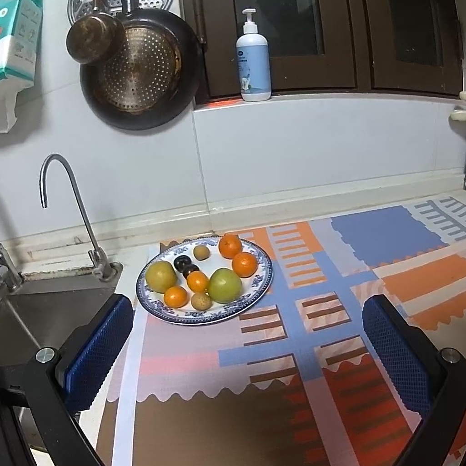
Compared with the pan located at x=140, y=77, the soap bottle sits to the right in the photo.
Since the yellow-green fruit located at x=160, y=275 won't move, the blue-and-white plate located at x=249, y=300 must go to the left in the image to meet it.
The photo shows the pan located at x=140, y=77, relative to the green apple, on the left.
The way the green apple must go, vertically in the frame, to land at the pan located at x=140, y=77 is up.
